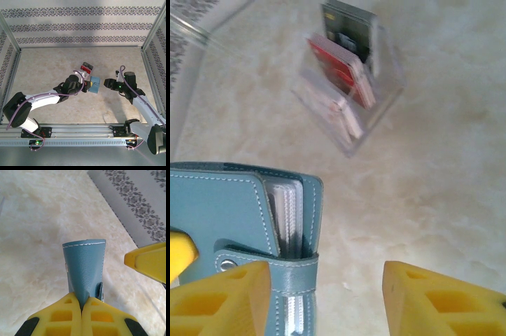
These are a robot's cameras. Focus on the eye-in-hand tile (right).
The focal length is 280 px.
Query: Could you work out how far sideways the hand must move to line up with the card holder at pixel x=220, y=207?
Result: Left: 5.0 centimetres.
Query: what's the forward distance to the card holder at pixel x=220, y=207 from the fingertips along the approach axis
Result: 4.2 centimetres.
